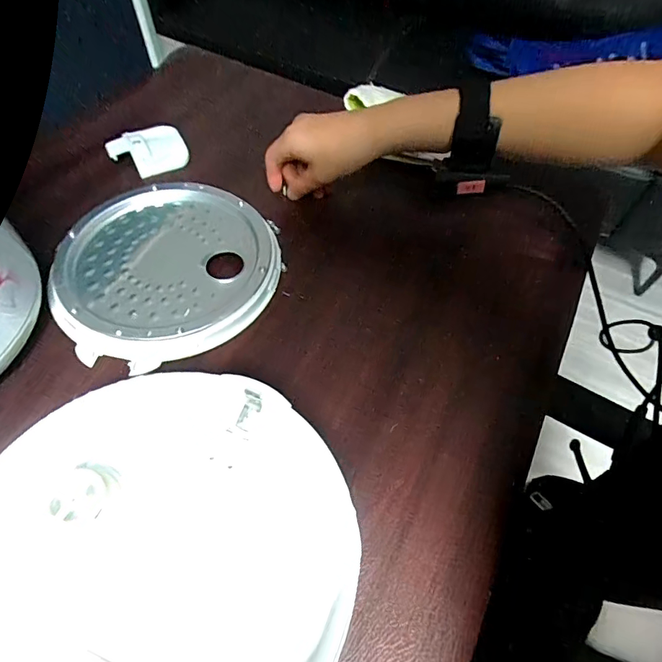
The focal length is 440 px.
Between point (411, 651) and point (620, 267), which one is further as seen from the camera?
point (620, 267)

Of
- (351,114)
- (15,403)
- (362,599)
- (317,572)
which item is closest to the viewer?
(317,572)

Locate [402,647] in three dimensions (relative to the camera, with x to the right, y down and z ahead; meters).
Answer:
(0.042, 0.185, 0.256)

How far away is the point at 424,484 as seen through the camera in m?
0.310

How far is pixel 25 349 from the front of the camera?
359 millimetres

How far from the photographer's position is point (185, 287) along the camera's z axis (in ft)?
1.262

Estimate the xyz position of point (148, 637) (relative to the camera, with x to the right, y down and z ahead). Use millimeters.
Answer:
(-93, 156, 223)

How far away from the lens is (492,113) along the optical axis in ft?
1.149

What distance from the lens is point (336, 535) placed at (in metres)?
0.251

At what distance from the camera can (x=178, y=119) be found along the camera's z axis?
2.188 ft

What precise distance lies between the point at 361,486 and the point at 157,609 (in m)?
0.140

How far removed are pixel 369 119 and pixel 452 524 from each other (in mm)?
328

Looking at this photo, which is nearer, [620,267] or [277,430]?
[277,430]

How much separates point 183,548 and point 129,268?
9.77 inches

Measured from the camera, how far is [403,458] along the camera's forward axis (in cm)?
31.7

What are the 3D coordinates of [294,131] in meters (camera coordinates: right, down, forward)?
(-0.035, -0.190, 0.417)

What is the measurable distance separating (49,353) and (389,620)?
0.325m

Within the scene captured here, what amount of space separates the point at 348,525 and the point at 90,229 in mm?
352

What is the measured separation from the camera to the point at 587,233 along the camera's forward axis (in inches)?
16.24

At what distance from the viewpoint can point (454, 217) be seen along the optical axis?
1.449ft

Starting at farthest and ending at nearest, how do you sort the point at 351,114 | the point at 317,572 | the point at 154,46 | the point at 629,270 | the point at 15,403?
the point at 154,46, the point at 629,270, the point at 351,114, the point at 15,403, the point at 317,572

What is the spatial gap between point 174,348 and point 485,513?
0.871ft

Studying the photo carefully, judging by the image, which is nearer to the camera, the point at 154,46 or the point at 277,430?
the point at 277,430
